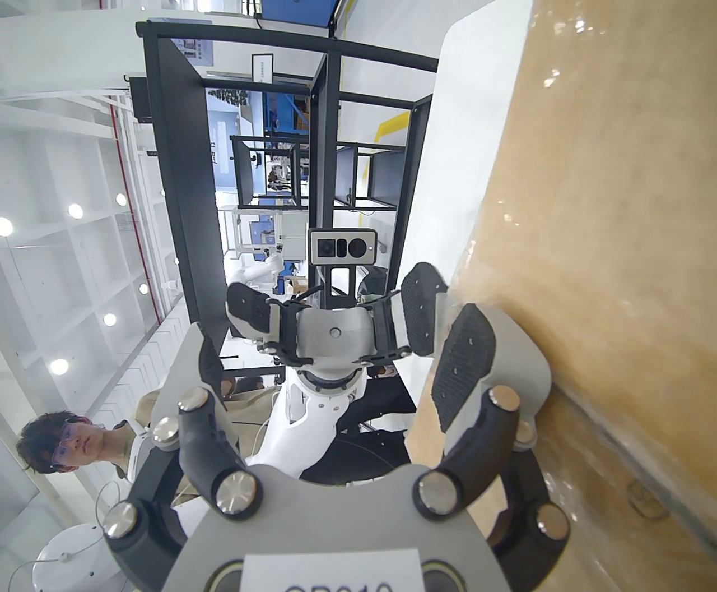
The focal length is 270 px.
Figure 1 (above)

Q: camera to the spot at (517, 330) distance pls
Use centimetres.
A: around 8.6 cm
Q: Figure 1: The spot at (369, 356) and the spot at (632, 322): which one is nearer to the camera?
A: the spot at (632, 322)
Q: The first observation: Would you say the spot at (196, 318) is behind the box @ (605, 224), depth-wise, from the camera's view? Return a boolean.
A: true
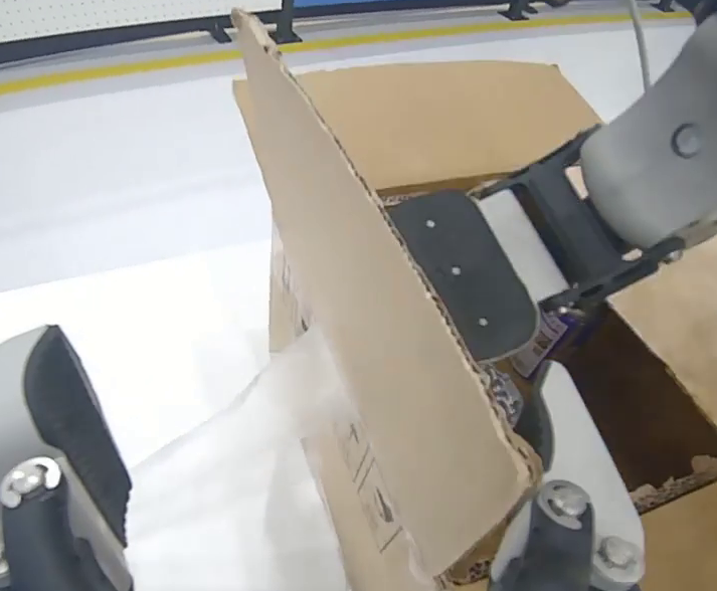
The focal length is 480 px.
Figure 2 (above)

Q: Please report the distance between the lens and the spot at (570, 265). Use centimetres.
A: around 15.6 cm
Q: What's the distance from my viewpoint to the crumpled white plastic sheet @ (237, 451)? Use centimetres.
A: around 36.0 cm
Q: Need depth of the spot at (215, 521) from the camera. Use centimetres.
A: around 32.3 cm
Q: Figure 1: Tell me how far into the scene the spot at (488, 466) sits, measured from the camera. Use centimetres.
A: around 6.0 cm
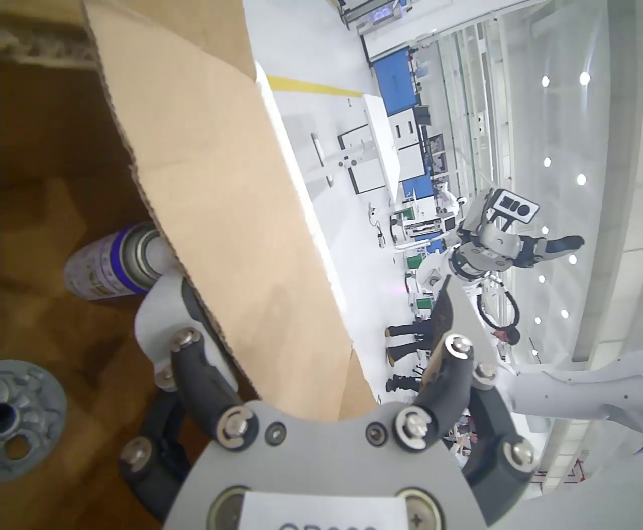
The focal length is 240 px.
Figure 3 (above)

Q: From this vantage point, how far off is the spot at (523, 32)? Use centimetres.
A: around 414.3 cm
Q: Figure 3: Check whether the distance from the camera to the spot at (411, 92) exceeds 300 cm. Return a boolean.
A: true
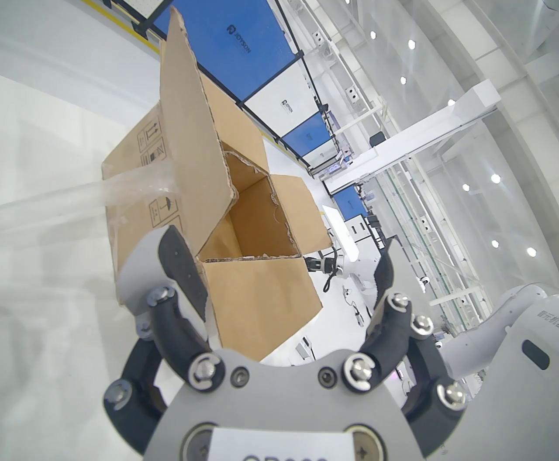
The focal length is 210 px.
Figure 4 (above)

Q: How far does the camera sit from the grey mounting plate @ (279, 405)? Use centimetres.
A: around 5.4 cm
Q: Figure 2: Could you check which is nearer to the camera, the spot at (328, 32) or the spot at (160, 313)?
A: the spot at (160, 313)
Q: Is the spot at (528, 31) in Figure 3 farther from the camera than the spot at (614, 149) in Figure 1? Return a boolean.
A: true
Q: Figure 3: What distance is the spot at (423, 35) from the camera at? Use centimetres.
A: around 416.0 cm
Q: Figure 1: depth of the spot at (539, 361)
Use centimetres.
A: around 7.8 cm
